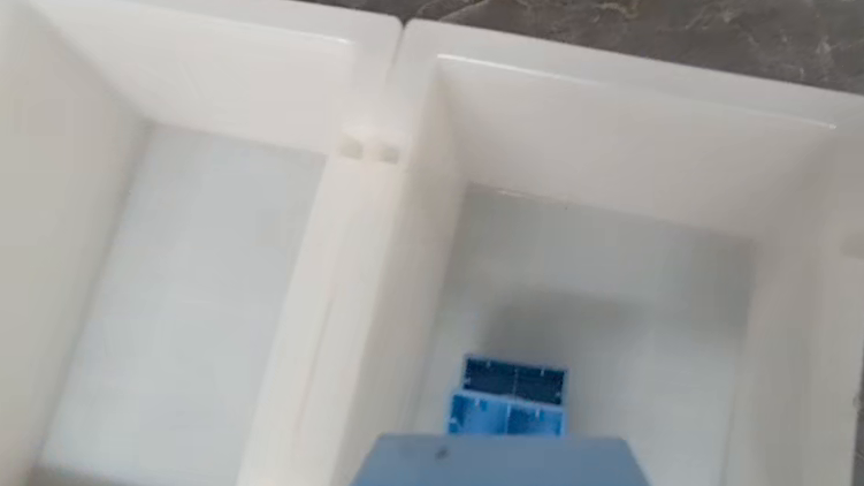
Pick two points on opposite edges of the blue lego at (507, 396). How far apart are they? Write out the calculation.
True size: about 3.1 cm
Edge pixels: (452, 395), (562, 398)
Apparent size = sqrt((562 - 452)^2 + (398 - 395)^2) = 110 px
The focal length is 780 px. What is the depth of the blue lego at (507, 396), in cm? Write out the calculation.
Distance = focal length * true size / apparent size = 780 * 3.1 / 110 = 22.0 cm
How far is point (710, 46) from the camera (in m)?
0.279
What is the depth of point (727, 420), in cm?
24.2
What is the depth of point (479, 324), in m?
0.255
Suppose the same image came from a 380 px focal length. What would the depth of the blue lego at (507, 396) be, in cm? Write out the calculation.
Distance = focal length * true size / apparent size = 380 * 3.1 / 110 = 10.7 cm
